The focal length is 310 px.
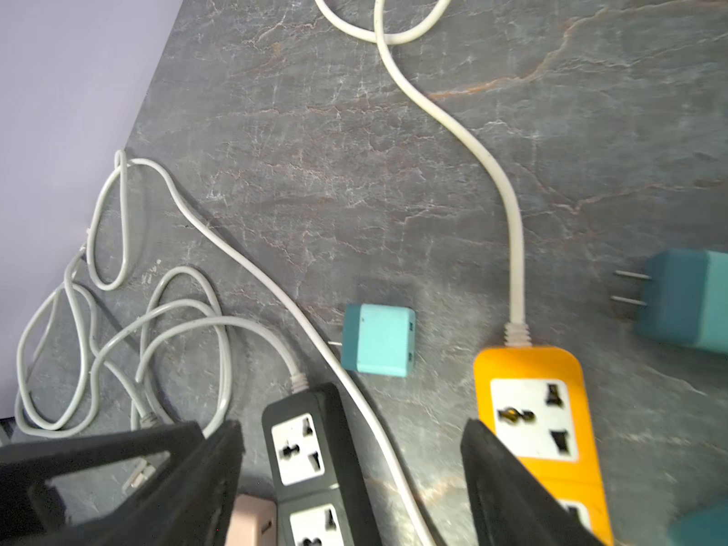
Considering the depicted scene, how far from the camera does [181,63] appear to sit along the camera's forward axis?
0.389 m

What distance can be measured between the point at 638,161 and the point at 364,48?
0.740ft

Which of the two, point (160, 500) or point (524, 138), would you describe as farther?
point (524, 138)

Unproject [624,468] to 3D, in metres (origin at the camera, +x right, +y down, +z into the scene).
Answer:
(0.133, 0.094, 0.167)

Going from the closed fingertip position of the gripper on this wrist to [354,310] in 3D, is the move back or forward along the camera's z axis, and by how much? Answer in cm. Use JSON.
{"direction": "forward", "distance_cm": 11.3}

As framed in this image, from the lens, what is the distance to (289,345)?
0.255 meters

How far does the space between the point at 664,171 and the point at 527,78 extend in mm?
99

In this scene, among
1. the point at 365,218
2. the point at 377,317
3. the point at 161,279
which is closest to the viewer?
the point at 377,317

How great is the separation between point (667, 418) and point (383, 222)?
19.0cm

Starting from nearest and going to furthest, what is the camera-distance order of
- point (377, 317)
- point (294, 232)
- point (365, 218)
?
1. point (377, 317)
2. point (365, 218)
3. point (294, 232)

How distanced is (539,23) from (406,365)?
0.241 m

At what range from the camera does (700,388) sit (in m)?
0.161

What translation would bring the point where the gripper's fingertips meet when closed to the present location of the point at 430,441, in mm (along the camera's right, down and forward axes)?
(48, 54, 108)

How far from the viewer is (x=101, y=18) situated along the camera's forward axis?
38.8cm

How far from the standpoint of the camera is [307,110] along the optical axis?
0.951 feet

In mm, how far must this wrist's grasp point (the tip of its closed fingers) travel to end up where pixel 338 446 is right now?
125

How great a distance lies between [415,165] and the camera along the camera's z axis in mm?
237

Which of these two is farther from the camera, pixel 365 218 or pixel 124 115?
pixel 124 115

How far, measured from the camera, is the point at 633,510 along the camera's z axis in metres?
0.163

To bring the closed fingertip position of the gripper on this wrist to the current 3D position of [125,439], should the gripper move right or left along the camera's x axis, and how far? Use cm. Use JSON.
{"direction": "left", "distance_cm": 9.8}

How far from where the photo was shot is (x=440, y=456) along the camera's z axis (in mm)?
200

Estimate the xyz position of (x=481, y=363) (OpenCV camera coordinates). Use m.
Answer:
(0.063, 0.046, 0.171)

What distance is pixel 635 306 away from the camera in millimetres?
175

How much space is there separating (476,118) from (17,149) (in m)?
0.542

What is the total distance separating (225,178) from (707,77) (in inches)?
14.55

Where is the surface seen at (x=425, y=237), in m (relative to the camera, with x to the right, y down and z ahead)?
(0.044, -0.024, 0.226)

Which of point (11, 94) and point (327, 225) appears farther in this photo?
point (11, 94)
